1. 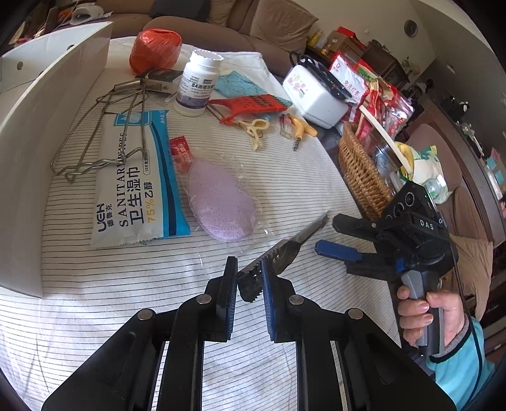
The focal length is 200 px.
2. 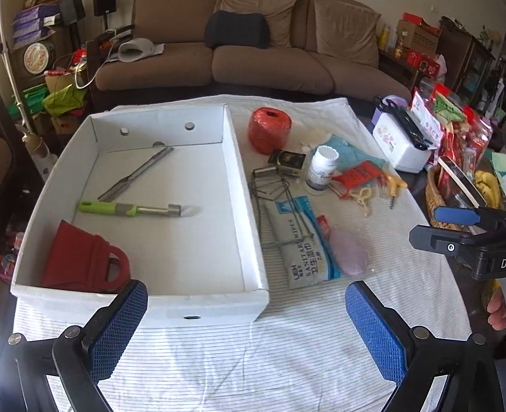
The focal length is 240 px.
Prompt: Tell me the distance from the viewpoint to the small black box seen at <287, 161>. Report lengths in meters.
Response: Approx. 0.487 meters

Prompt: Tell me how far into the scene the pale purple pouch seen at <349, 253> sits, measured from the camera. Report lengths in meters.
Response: Approx. 0.371 meters

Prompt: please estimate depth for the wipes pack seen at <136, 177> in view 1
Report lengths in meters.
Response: Approx. 0.142 meters

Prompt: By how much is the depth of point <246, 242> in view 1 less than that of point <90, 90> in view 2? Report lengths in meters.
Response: 0.897 meters

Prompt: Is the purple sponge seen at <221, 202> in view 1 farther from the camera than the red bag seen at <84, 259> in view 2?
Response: No

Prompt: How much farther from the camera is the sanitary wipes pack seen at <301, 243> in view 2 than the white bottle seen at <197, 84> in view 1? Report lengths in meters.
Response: 0.163 meters

